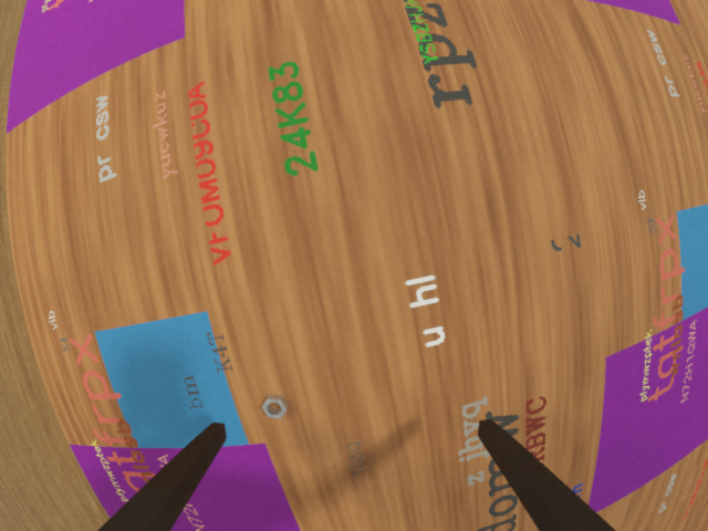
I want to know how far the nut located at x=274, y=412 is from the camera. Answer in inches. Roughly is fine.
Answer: About 6 inches from the camera.
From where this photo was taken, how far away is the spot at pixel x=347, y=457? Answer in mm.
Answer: Its depth is about 150 millimeters.
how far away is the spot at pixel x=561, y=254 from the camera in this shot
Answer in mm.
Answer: It's about 144 millimeters away.
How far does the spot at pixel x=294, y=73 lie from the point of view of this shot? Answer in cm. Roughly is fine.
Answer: Approximately 14 centimeters.
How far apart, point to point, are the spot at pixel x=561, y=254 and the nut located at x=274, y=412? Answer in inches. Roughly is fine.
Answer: Best guess: 6 inches.
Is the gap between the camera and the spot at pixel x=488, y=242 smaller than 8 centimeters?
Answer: No.
